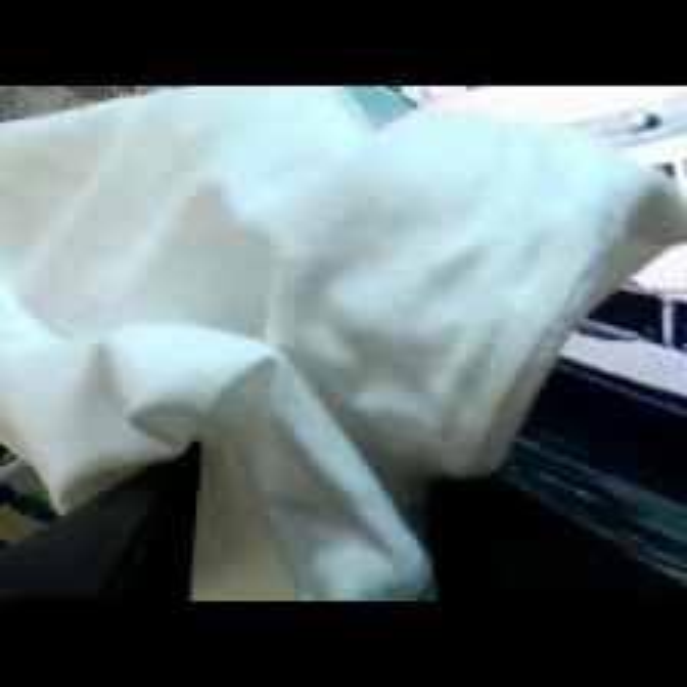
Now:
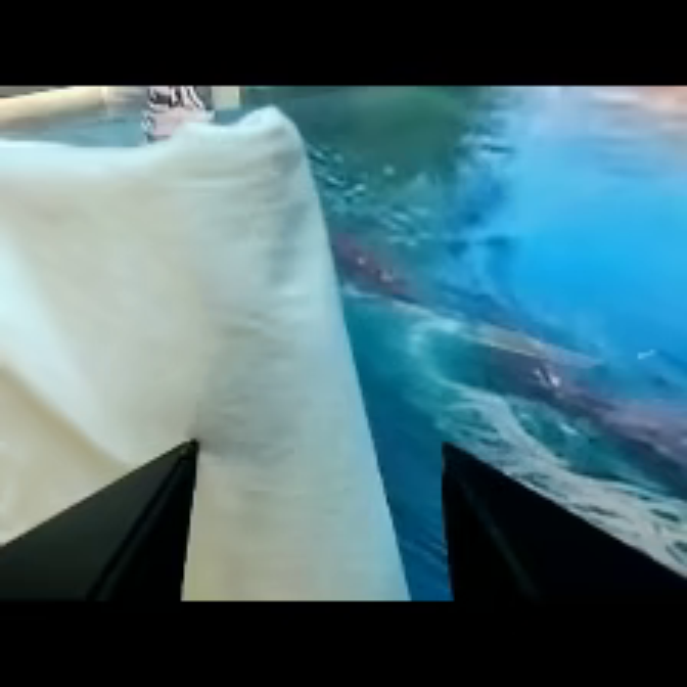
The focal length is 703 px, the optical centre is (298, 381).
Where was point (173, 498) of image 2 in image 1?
on the gripper
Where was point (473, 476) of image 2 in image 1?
on the gripper
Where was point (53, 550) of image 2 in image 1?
on the gripper
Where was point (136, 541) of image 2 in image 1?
on the gripper
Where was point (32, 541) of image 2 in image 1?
on the gripper
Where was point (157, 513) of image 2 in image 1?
on the gripper
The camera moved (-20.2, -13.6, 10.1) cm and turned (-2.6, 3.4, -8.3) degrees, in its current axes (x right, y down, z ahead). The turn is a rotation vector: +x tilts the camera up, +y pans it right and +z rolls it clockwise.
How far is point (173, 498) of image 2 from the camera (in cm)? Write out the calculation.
Match in image 1: it moves with the camera, so can't triangulate
Depth by eye ≈ 14.5 cm
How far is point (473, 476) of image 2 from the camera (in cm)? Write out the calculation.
Match in image 1: it moves with the camera, so can't triangulate
Depth by eye ≈ 14.4 cm
